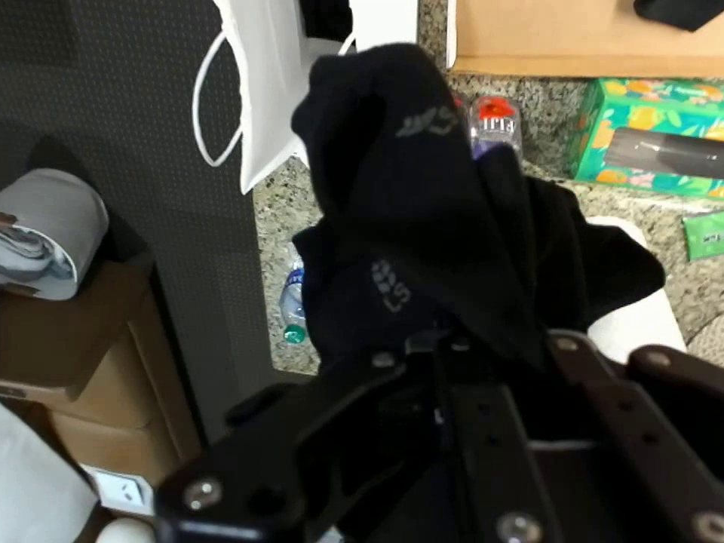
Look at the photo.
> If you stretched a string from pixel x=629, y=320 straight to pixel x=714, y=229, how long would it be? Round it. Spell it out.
Twenty-four centimetres
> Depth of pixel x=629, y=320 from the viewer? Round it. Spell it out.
Fifty-seven centimetres
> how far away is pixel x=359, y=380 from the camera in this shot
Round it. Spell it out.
Eleven centimetres
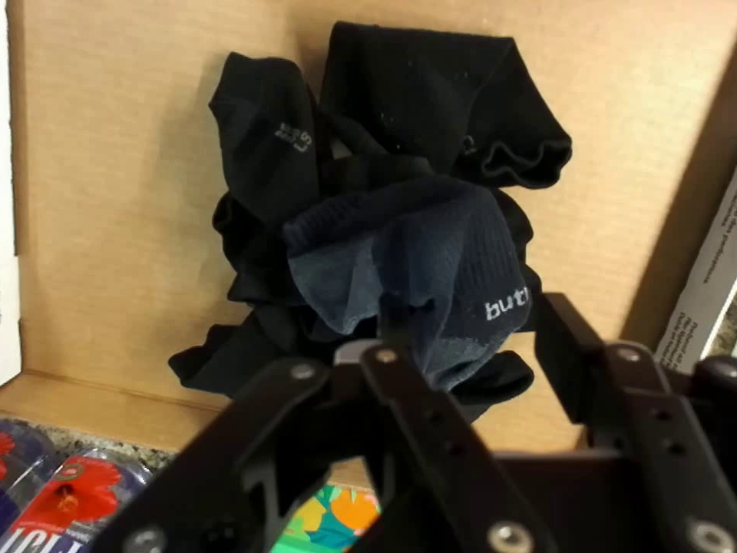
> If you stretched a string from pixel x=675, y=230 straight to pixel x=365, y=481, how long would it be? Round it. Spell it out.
Twenty-three centimetres
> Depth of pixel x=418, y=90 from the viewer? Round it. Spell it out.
Twenty-seven centimetres
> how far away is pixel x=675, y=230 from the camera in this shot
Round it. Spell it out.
Thirty-one centimetres
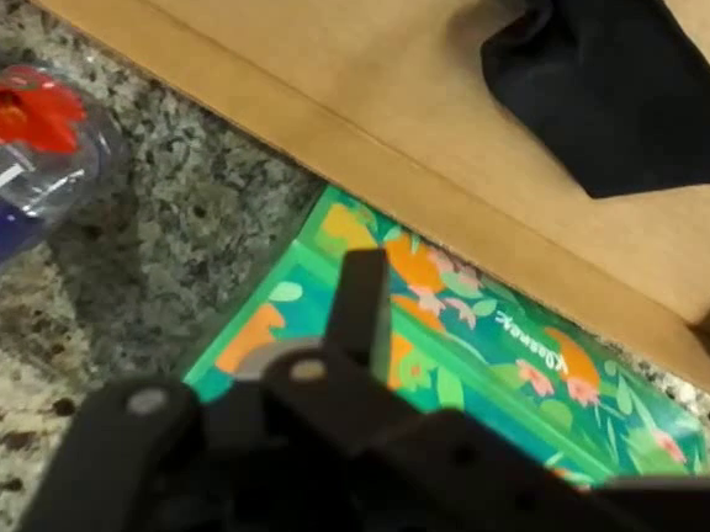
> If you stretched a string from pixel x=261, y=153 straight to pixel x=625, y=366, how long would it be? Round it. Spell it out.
Twenty centimetres
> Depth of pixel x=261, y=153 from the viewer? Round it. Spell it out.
Forty-two centimetres
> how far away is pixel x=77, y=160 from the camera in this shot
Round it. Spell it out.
Thirty-nine centimetres
